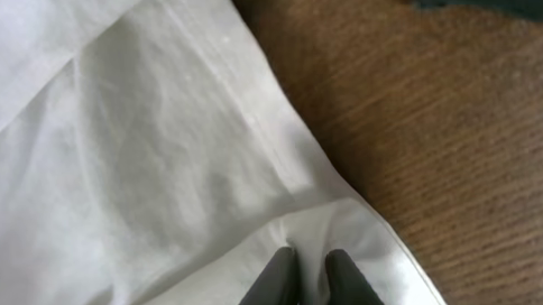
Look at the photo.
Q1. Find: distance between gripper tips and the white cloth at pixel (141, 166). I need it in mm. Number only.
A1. 75

